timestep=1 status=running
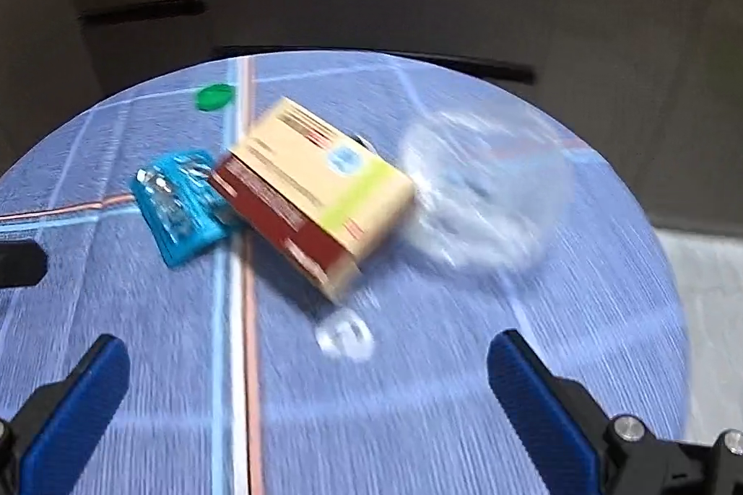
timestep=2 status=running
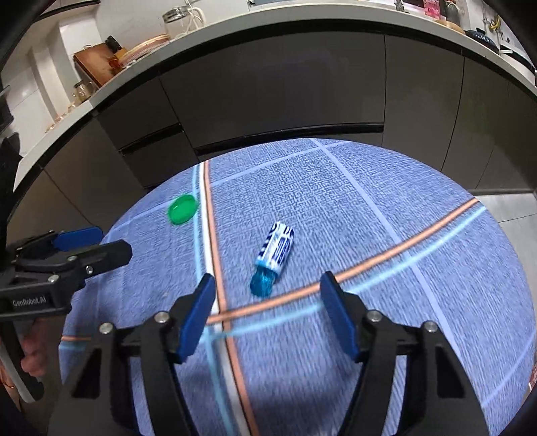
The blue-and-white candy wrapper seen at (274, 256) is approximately 0.8 inches in width.
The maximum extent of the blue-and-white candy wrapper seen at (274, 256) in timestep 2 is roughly 2.3 inches.
